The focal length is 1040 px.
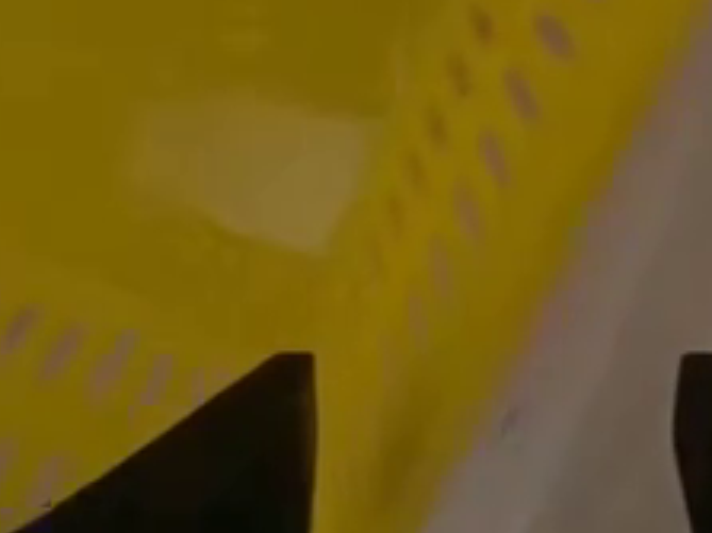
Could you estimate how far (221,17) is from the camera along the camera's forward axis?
0.494ft

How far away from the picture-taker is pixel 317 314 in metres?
0.172

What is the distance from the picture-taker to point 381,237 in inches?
6.20

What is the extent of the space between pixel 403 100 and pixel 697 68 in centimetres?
4.4

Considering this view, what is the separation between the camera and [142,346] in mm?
174

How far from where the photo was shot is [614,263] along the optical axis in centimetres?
16.6

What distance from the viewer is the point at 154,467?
0.078 metres

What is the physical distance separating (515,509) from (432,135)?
0.078 m

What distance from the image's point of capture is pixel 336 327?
167mm

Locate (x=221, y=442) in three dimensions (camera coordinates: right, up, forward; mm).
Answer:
(-10, -14, 82)

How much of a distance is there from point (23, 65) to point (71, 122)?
11mm

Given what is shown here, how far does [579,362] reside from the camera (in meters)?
0.175

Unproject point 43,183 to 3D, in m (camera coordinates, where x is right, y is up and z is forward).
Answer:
(-0.049, 0.013, 0.164)

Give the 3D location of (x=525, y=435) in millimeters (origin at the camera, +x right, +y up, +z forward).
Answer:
(30, -30, 182)

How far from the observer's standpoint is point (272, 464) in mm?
84
